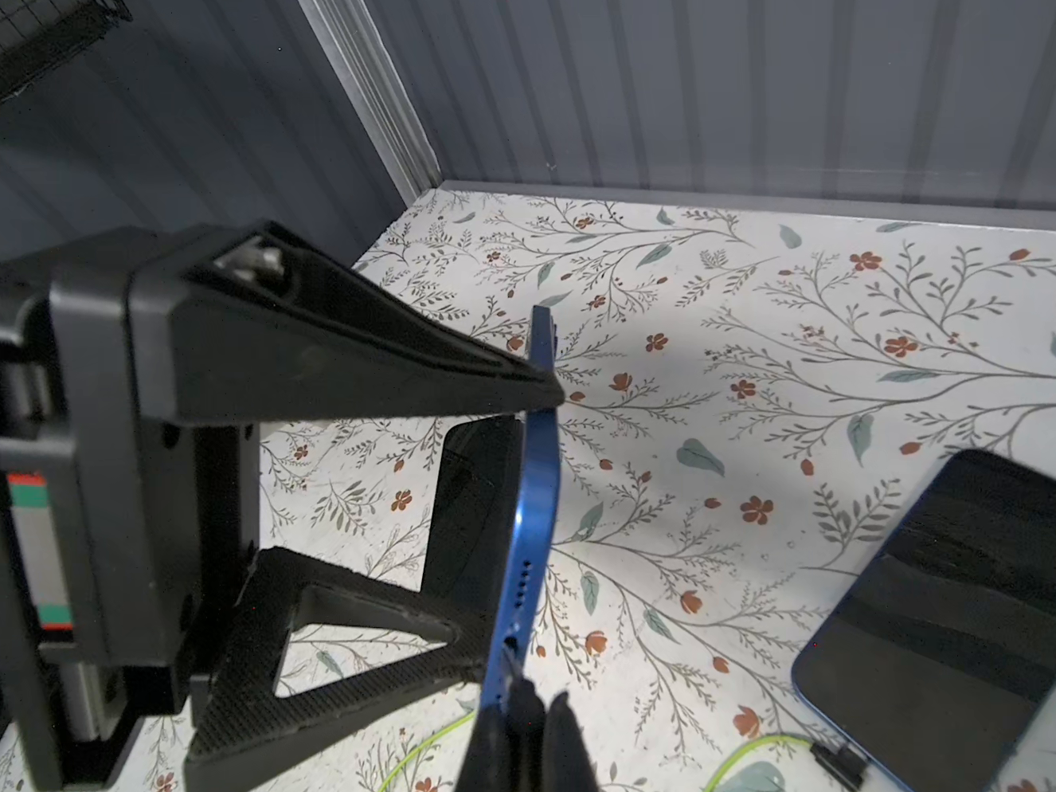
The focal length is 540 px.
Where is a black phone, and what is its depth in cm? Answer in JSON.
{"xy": [931, 666], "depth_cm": 22.4}
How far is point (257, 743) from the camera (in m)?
0.119
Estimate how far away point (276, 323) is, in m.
0.081
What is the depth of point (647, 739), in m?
0.248
